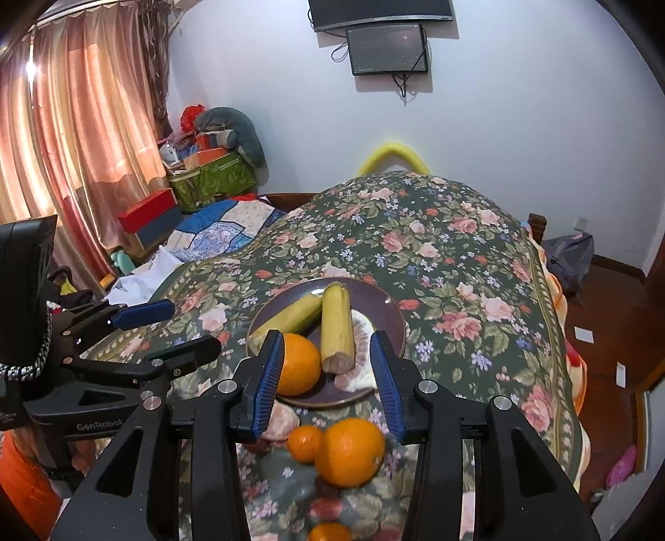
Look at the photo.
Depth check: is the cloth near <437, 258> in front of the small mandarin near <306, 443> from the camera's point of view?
No.
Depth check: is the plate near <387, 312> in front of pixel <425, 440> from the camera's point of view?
No.
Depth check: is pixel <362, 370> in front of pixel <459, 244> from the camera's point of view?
Yes.
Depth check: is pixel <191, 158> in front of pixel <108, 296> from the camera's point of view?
No.
